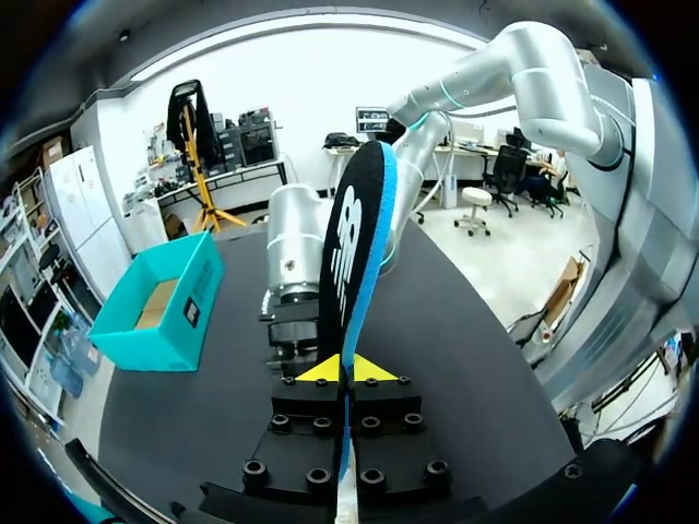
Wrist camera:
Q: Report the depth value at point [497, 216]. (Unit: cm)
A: 254.4 centimetres, roughly.
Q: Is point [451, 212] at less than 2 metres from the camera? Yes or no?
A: No
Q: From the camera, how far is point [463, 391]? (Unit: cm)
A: It's 32.2 centimetres away.
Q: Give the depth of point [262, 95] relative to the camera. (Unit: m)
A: It's about 2.055 metres away.
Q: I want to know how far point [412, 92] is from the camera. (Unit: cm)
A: Looks like 38.9 centimetres.
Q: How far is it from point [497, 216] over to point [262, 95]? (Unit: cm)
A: That's roughly 333.6 centimetres.
